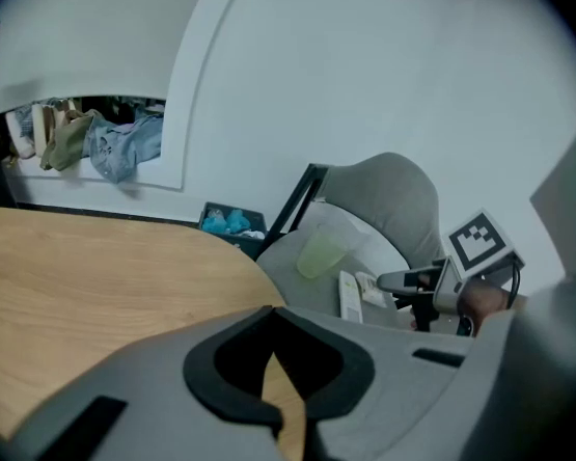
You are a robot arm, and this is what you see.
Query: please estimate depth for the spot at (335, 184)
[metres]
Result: Around 0.469 metres.
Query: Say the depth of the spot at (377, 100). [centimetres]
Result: Around 56.1 centimetres.
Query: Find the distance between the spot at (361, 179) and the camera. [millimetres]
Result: Around 490 millimetres.
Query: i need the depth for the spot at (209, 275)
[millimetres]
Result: Around 223 millimetres.
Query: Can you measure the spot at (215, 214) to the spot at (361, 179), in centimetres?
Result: Around 55.4 centimetres.
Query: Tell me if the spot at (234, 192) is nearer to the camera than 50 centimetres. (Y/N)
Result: N.
